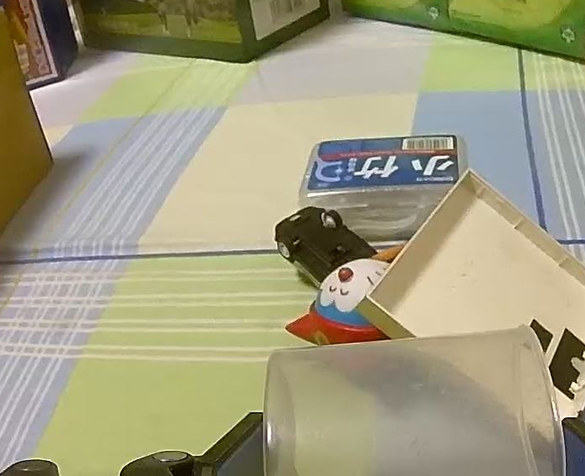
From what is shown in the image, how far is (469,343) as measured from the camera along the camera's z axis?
14.0cm

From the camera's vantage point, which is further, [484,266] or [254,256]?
[254,256]

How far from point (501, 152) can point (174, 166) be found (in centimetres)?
21.5

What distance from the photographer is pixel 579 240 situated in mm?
288

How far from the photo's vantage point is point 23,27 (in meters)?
0.58

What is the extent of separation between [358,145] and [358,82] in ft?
0.51

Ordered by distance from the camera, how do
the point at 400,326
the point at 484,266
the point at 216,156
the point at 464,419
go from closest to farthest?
the point at 464,419, the point at 400,326, the point at 484,266, the point at 216,156

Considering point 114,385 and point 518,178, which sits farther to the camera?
point 518,178

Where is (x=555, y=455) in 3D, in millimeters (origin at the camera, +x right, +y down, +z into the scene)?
(54, 46, 117)

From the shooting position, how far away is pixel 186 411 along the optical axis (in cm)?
25.2

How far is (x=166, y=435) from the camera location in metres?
0.24

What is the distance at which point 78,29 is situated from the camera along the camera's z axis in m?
0.69

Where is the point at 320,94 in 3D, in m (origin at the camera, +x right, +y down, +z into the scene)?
(0.019, -0.109, 0.468)

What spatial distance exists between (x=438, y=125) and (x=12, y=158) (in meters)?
0.30

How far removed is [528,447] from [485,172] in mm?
252

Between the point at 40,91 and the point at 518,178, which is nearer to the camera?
the point at 518,178

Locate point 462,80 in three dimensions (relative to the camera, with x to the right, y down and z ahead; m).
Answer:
(0.124, -0.120, 0.448)

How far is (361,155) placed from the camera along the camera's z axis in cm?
32.5

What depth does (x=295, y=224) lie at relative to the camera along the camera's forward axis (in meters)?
0.30

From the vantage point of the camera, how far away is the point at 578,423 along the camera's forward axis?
118 millimetres

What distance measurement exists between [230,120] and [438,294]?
28.3 centimetres

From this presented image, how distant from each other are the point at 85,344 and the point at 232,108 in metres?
0.24

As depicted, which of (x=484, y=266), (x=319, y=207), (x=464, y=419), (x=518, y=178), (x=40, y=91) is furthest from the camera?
(x=40, y=91)
